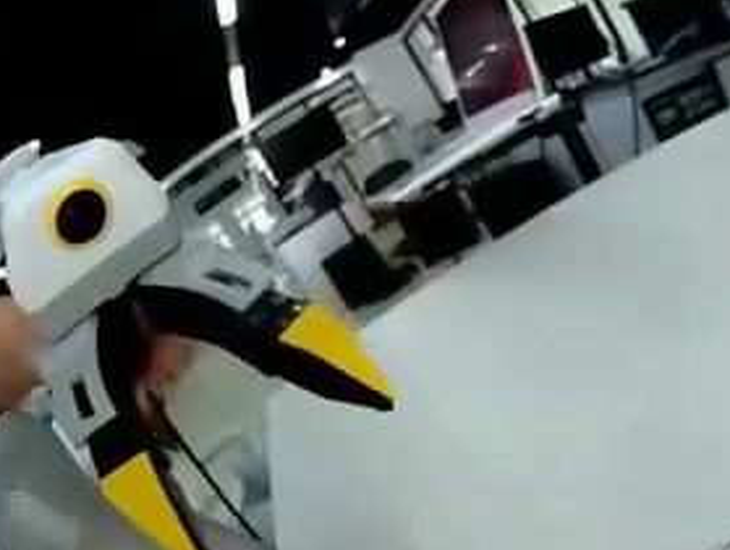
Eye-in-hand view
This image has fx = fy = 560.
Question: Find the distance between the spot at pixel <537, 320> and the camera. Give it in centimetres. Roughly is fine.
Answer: 39cm

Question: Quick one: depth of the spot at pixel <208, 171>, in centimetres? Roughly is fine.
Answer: 481cm

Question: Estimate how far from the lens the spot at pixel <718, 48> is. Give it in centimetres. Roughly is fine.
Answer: 177cm

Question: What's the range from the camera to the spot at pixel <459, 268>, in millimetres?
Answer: 641mm

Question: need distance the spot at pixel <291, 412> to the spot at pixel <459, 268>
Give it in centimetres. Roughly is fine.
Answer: 26cm

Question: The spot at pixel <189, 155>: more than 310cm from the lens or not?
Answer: yep

